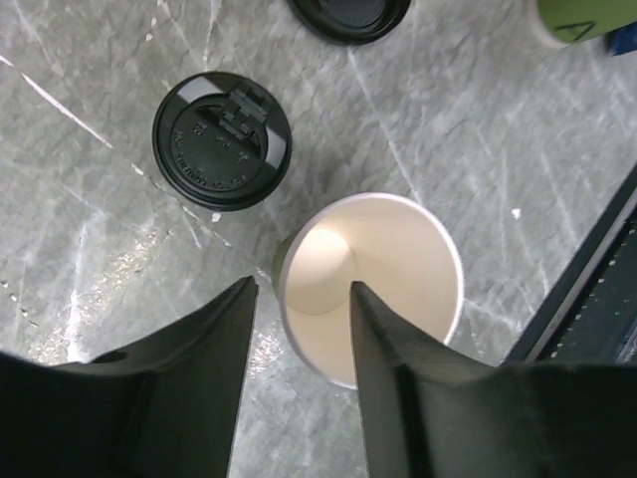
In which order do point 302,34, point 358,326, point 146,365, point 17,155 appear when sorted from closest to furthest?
point 146,365, point 358,326, point 17,155, point 302,34

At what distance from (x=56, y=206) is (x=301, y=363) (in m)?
0.188

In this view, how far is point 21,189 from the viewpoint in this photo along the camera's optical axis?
0.229 m

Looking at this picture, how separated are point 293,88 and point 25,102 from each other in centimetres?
16.4

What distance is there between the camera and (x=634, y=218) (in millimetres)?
366

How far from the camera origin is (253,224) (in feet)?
0.876

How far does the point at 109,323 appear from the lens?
0.244 metres

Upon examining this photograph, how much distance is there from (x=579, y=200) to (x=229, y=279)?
1.023 feet

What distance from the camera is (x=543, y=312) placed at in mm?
338

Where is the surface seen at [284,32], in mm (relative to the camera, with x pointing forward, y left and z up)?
(270, 23, 146)

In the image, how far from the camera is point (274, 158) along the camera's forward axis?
25.2 cm

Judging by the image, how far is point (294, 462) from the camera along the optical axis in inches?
10.97

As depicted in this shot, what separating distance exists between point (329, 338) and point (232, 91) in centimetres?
16.3

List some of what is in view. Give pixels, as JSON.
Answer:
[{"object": "open cup", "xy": [370, 284]}]

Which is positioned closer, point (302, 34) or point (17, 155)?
point (17, 155)

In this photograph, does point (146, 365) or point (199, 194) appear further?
point (199, 194)

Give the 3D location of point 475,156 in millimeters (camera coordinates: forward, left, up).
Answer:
(315, -128, 69)

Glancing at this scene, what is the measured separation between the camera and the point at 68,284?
237mm
